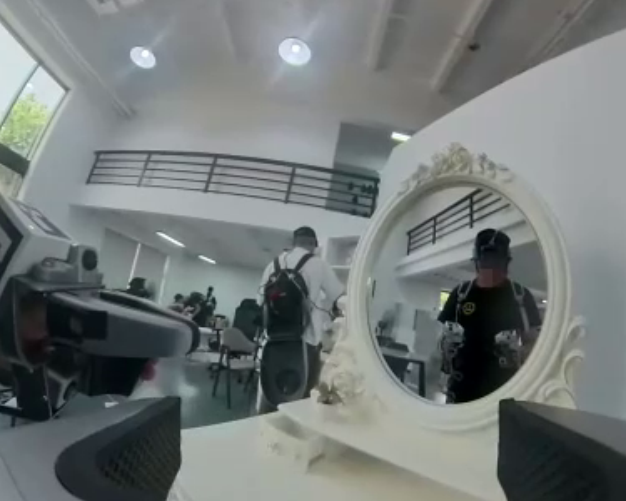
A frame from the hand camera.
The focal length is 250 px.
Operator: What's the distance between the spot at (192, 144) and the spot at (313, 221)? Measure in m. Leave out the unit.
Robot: 2.48
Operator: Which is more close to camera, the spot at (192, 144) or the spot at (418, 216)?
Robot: spot at (418, 216)
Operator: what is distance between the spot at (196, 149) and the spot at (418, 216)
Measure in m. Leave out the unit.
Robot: 4.36
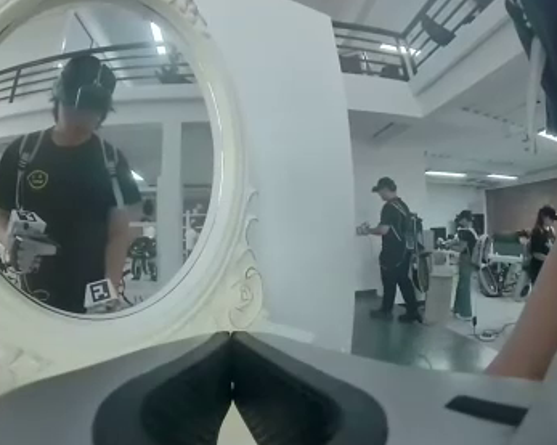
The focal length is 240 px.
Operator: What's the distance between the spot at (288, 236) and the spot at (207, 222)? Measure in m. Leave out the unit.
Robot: 0.40
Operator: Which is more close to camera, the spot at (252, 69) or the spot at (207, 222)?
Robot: spot at (207, 222)
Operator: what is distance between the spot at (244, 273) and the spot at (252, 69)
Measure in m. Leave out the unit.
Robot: 0.74
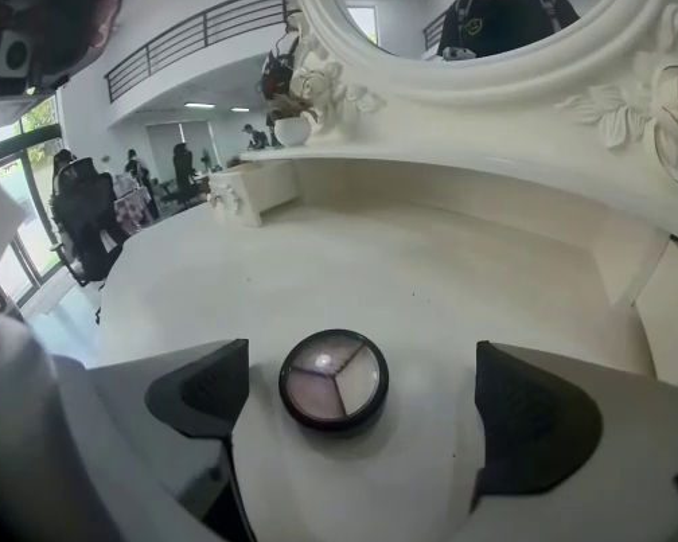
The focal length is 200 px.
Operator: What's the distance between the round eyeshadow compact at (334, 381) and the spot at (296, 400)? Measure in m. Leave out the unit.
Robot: 0.02
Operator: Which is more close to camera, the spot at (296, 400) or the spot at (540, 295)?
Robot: spot at (296, 400)
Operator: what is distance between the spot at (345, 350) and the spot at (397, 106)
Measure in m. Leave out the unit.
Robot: 0.29
